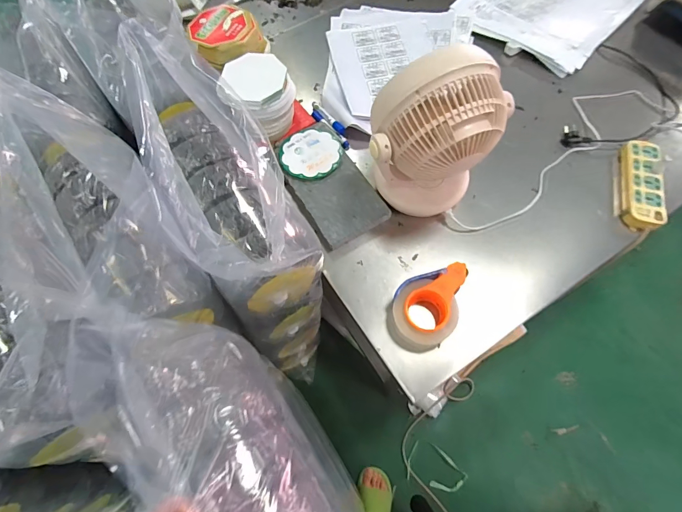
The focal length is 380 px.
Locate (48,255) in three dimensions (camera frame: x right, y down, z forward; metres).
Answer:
(-0.473, -0.001, 0.612)

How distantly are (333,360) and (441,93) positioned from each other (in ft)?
3.313

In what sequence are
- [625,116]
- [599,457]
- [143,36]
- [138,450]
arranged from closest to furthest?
1. [138,450]
2. [143,36]
3. [625,116]
4. [599,457]

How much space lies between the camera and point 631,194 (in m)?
0.815

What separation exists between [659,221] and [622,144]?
22.1cm

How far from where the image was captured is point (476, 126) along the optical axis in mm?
598

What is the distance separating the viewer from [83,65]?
2.761 feet

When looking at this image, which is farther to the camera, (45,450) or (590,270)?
(590,270)

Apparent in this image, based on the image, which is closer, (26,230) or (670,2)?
(26,230)

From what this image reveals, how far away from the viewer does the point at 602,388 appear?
1.354m

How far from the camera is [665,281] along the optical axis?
1561 mm

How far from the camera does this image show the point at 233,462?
19.12 inches

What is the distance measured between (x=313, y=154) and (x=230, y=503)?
66.5 cm

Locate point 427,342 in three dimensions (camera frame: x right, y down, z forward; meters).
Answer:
(0.160, 0.160, 0.701)

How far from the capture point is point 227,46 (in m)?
0.871

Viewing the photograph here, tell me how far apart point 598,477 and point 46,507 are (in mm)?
1513

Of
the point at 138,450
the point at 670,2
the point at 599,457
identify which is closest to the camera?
the point at 138,450

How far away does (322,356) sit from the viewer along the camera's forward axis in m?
1.355

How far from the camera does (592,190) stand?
0.854 m

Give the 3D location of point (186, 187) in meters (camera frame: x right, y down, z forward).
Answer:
(-0.250, -0.111, 0.612)

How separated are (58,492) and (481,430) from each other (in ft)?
3.823

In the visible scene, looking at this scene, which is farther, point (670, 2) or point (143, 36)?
point (670, 2)

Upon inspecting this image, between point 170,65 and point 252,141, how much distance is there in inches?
10.17
